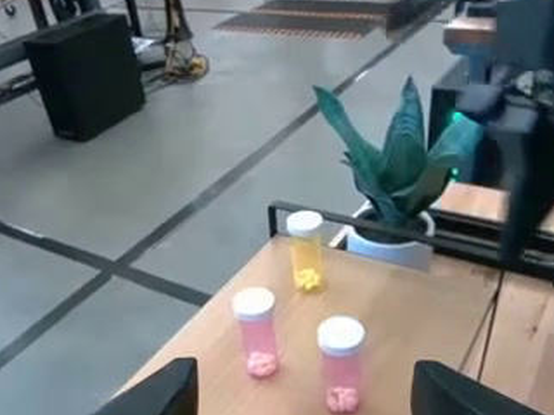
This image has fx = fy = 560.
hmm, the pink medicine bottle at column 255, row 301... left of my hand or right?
Left.
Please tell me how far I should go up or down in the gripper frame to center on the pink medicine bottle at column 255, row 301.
72 millimetres down.
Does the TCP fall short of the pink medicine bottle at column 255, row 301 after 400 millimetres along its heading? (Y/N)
N.
